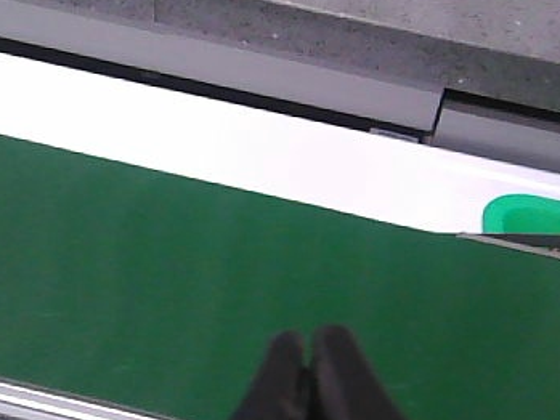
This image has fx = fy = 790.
Input: depth from camera for point <384, 58>
(A) 1.045 meters
(B) 0.559 meters
Output: B
Input: From where the camera stands, is point <124, 69> or point <430, 305> closer?
(A) point <430, 305>
(B) point <124, 69>
Output: A
Input: what depth is point <93, 278> at
(A) 1.212 meters
(B) 0.366 meters
(C) 0.666 meters
(D) 0.201 meters
Output: B
Input: Work out how far point <124, 69> is from point <93, 278>.
(A) 0.293 meters
(B) 0.077 meters
(C) 0.150 meters
Output: A
